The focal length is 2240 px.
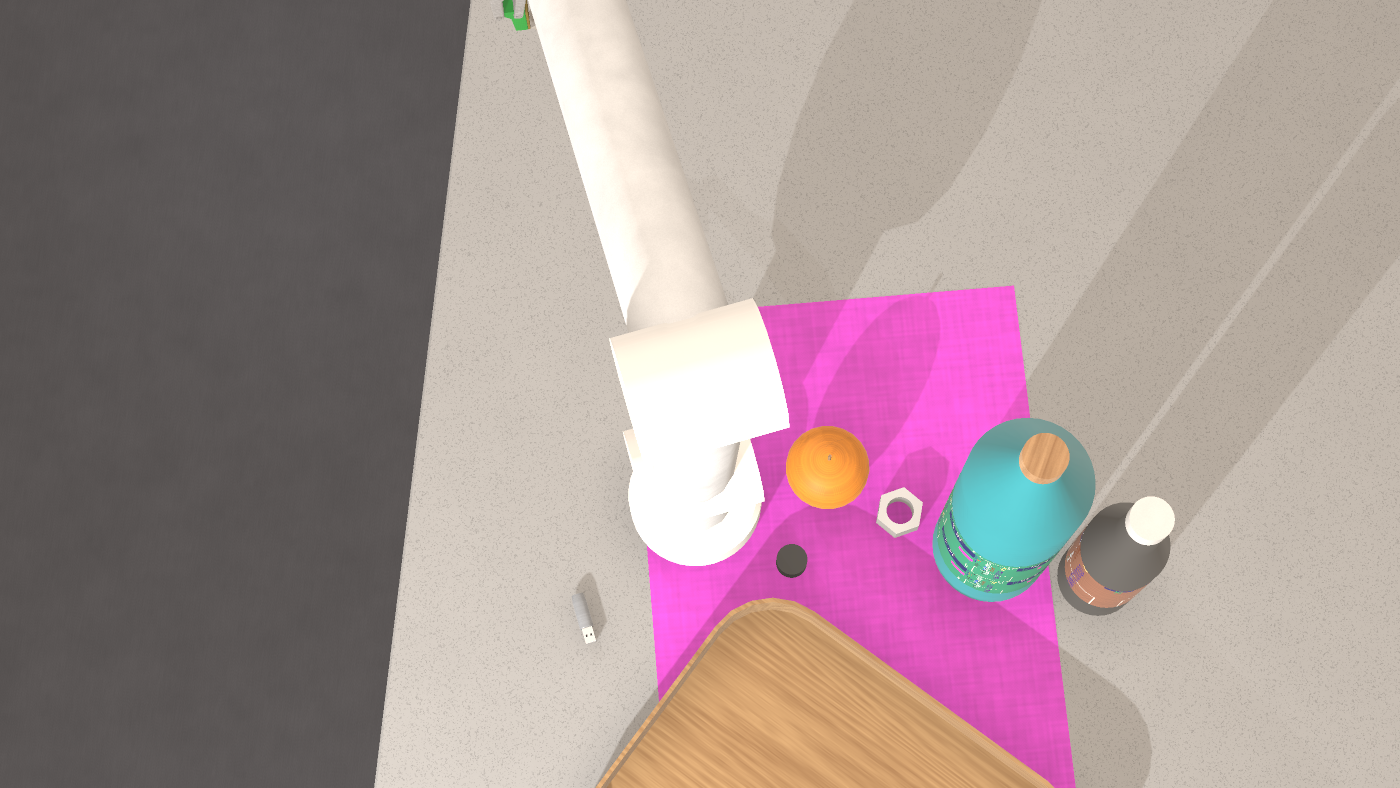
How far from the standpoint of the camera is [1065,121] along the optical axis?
1.804m

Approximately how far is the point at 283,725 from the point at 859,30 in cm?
120.8

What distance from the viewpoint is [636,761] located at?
1.678 meters

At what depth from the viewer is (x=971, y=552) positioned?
1.571m

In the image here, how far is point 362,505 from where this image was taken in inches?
105.25

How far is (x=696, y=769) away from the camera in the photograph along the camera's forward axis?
1.676m

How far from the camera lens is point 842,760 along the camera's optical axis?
167.7cm

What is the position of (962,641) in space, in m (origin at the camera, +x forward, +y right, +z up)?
(1.701, 0.199, -0.188)

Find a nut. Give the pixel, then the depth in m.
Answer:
(903, 498), 1.714 m

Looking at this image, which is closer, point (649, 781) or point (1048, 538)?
point (1048, 538)

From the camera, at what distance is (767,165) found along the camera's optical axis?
179.7 centimetres

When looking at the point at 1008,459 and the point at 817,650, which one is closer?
the point at 1008,459

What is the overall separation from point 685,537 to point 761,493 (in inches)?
4.81

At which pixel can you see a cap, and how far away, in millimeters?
(791, 560), 1702 millimeters

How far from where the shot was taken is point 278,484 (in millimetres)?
2681

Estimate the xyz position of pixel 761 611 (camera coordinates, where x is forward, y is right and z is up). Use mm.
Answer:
(1705, 47, -166)

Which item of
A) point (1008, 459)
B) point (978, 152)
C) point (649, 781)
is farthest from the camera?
point (978, 152)

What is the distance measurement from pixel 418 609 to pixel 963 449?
0.438 metres

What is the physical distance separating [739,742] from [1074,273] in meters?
0.455
